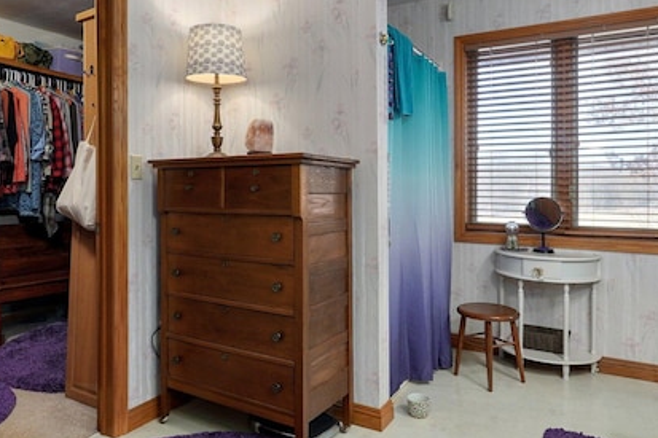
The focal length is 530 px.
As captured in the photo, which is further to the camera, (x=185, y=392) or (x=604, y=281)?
(x=604, y=281)

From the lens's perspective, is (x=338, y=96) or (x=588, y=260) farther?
(x=588, y=260)

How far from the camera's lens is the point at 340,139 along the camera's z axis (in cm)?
248

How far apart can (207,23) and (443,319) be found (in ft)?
7.17

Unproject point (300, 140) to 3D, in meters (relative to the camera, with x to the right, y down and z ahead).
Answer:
(-0.14, -0.39, 2.59)

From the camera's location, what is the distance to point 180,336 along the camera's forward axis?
2394 millimetres

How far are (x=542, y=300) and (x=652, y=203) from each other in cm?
85

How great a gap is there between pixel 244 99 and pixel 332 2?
0.68 meters

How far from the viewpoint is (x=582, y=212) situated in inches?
130

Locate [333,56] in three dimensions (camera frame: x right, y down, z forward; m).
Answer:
(0.02, -0.77, 2.47)

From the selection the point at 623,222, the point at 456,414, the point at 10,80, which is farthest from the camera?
the point at 10,80

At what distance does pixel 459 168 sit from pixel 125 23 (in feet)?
7.53

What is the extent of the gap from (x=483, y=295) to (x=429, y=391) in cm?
89

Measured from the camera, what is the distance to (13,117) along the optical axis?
3.51 metres

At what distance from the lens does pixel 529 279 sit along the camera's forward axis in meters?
3.11

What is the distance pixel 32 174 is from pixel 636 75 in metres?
3.99

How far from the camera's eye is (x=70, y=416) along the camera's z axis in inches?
100

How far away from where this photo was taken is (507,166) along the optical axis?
3500mm

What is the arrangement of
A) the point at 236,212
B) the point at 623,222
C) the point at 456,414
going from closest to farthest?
the point at 236,212 → the point at 456,414 → the point at 623,222

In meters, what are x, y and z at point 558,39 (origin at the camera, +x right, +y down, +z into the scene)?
(1.43, -1.13, 3.28)

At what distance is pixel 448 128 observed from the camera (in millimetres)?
3544

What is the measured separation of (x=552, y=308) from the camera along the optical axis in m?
3.36

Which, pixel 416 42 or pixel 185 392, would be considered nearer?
pixel 185 392
